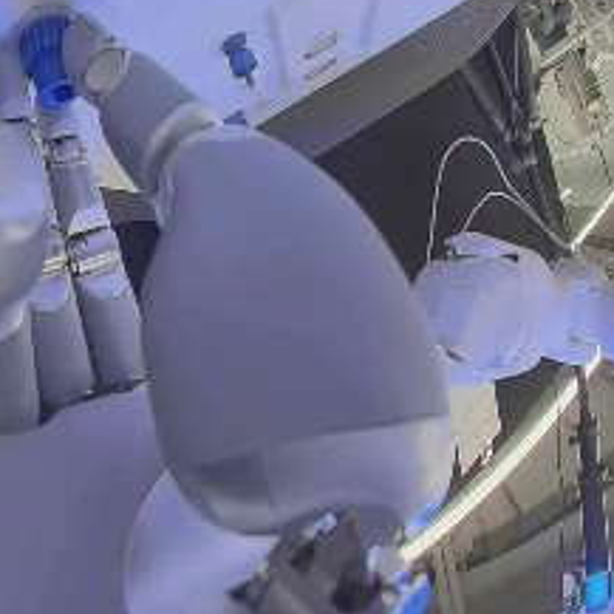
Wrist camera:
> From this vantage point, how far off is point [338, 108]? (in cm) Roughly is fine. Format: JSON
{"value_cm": 44}
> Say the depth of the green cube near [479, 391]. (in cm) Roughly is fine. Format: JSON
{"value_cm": null}
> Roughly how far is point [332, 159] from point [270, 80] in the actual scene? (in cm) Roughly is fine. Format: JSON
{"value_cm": 53}
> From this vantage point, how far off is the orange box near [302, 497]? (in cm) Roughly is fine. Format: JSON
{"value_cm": null}
